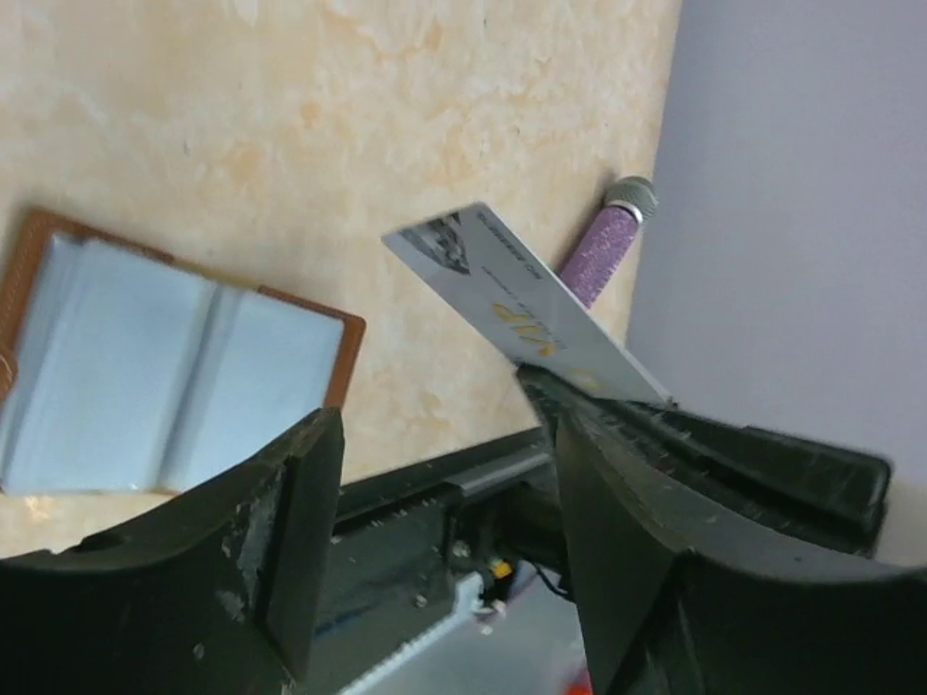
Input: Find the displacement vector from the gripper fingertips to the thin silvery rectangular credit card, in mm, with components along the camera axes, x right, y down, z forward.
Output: 5, -45, 18
